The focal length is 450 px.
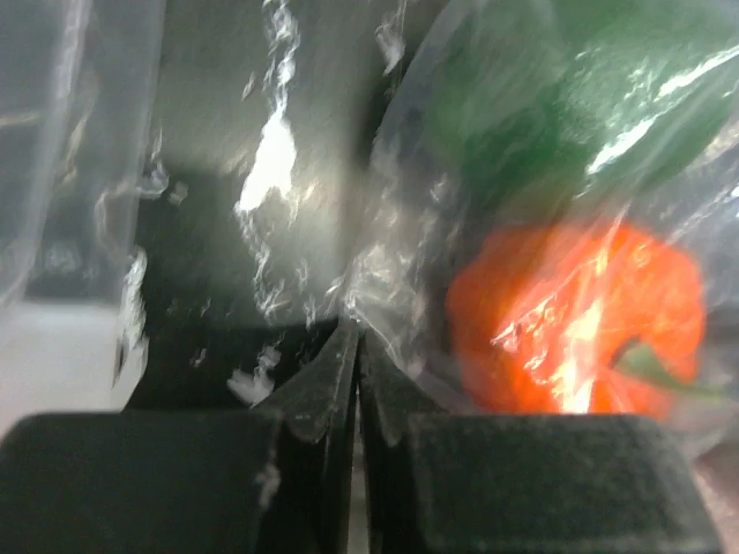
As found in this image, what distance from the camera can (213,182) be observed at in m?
0.130

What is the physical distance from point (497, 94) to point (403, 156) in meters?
0.033

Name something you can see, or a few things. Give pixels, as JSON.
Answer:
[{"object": "orange fruit", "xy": [577, 317]}]

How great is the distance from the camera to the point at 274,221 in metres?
0.137

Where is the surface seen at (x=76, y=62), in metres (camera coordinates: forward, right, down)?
(0.115, -0.074, -0.056)

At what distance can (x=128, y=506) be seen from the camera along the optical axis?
29mm

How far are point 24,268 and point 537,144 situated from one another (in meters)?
0.140

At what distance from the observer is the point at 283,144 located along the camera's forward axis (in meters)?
0.135

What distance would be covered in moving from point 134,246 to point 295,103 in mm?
62

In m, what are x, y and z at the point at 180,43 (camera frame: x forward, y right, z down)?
(0.122, -0.049, -0.065)

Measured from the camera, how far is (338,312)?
148mm

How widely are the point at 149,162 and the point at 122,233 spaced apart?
21mm

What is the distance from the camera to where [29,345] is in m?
0.121

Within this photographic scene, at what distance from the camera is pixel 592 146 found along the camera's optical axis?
0.116 m

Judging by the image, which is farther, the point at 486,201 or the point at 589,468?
the point at 486,201

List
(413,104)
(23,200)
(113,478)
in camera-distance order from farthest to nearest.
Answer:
(413,104), (23,200), (113,478)

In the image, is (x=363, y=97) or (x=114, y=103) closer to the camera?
(x=114, y=103)

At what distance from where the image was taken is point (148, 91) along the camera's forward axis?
12.2 cm
